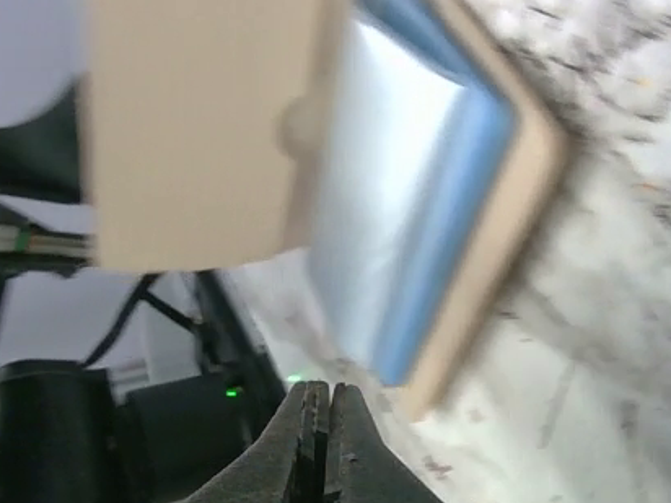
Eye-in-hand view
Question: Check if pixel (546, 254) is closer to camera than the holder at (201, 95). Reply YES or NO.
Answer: YES

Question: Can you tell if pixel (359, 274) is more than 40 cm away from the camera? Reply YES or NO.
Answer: NO

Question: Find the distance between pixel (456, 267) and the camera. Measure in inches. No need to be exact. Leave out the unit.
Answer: 7

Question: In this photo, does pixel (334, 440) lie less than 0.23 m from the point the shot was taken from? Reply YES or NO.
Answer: YES

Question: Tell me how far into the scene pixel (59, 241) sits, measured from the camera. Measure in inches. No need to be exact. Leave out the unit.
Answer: 9

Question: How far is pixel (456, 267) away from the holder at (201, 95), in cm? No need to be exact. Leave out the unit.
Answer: 8

